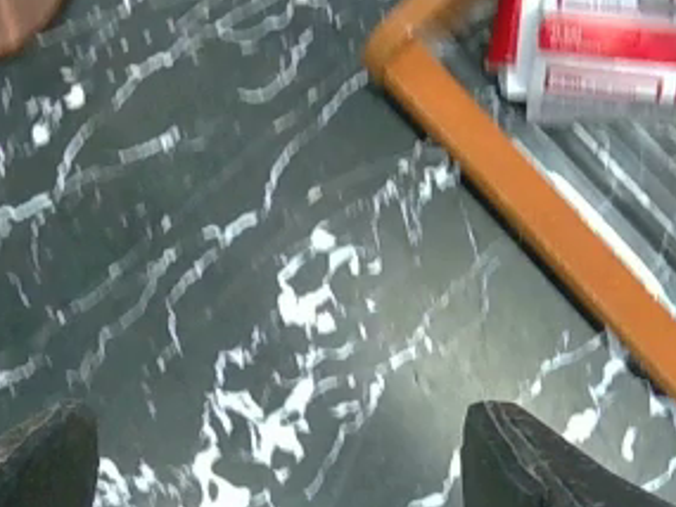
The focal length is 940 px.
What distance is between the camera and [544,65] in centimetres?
35.5

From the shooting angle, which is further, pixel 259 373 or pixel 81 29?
pixel 81 29

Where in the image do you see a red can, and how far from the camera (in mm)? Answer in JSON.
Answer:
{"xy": [601, 43], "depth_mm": 349}

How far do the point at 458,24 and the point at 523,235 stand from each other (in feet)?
0.300

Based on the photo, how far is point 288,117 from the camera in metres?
0.396

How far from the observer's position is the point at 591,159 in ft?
1.253

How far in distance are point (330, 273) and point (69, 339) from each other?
11.2cm

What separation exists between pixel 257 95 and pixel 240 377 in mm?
119

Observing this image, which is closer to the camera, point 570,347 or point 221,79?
point 570,347

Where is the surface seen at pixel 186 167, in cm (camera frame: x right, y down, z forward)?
(-6.4, -3.6, 39.6)

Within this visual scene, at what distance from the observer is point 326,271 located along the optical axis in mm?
384

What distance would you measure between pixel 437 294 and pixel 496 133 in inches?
2.67

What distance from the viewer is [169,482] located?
374mm

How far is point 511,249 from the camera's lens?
14.94 inches

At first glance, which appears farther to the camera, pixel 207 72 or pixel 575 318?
pixel 207 72

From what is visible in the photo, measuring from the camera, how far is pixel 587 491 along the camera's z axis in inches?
3.96

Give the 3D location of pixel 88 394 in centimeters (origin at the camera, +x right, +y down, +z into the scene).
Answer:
(-10.3, 5.9, 38.2)

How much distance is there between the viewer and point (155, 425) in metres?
0.378
